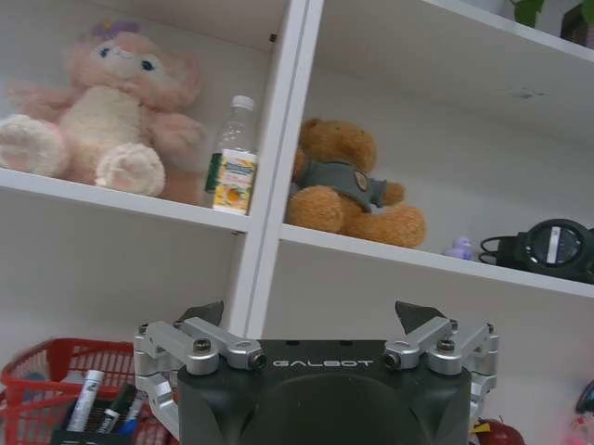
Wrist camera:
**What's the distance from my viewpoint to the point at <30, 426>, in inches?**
16.5 inches.

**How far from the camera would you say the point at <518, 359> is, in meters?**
0.768 meters.

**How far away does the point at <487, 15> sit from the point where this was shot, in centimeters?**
50.1 centimeters.

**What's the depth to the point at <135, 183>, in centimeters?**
41.9 centimeters.

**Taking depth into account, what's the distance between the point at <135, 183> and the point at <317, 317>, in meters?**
0.413 meters.

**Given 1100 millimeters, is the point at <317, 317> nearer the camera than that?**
Yes.

